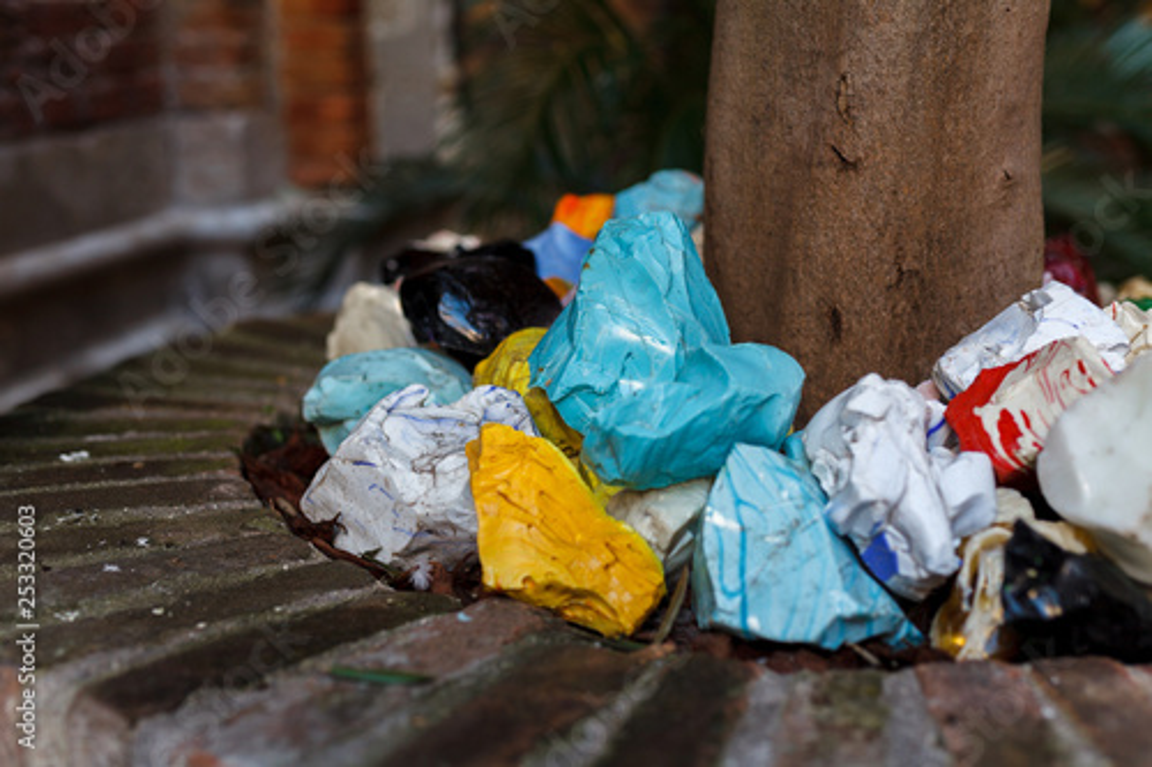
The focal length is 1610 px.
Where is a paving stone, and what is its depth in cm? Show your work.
Position in the image: (229, 666)
Endpoints: (67, 726), (445, 597)
Size in the image = √((445 − 67)² + (726 − 597)²) = 399 px
Physical size ≈ 21.0 cm
Depth = focal length × physical size ÷ size in the image = 1610 × 21.0 ÷ 399 = 84.7 cm
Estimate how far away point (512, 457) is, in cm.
97.2
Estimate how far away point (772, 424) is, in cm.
97.5
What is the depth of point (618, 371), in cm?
98.3
